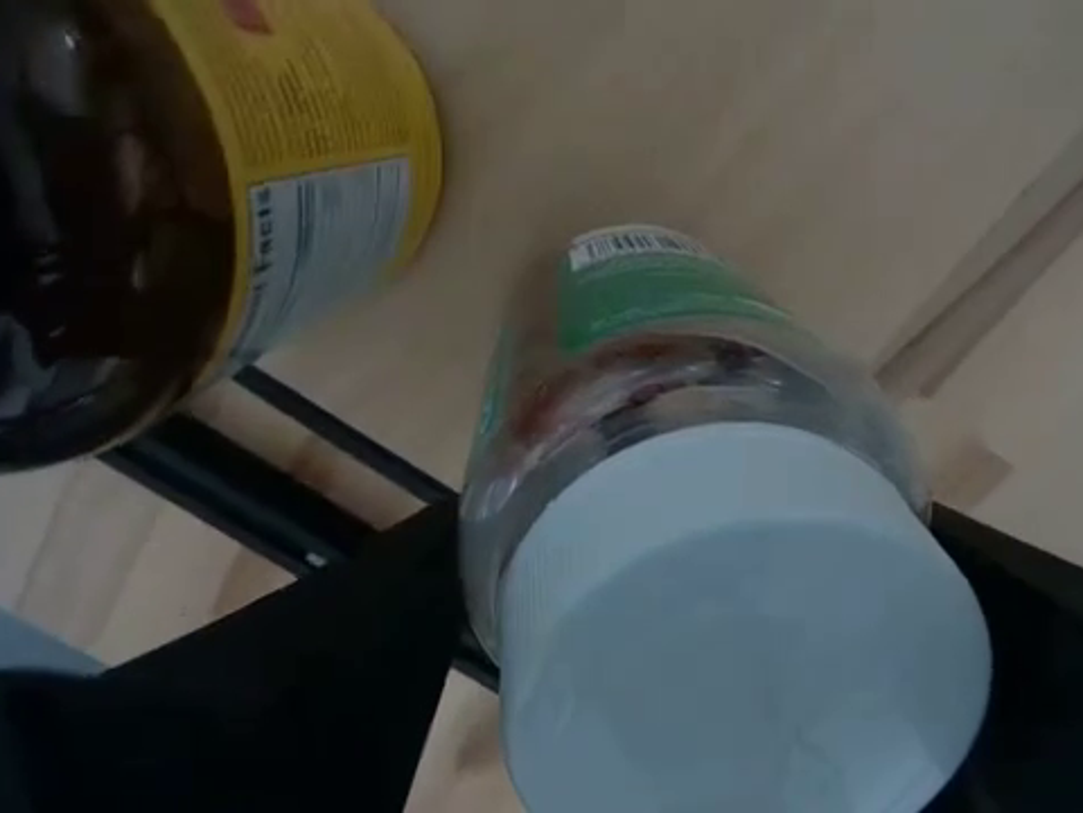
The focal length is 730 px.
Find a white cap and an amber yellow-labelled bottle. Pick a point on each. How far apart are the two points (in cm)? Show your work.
White cap: pixel (747, 651), depth: about 7.2 cm
Amber yellow-labelled bottle: pixel (170, 150), depth: about 8.3 cm
Difference across the image: about 8.3 cm
Depth difference = 8.3 - 7.2 = 1.1 cm
Total distance = sqrt(difference across the image^2 + depth difference^2) = sqrt(8.3^2 + 1.1^2) = 8.4 cm
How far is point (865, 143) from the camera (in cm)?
16.9
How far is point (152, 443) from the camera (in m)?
0.240
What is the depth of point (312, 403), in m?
0.201
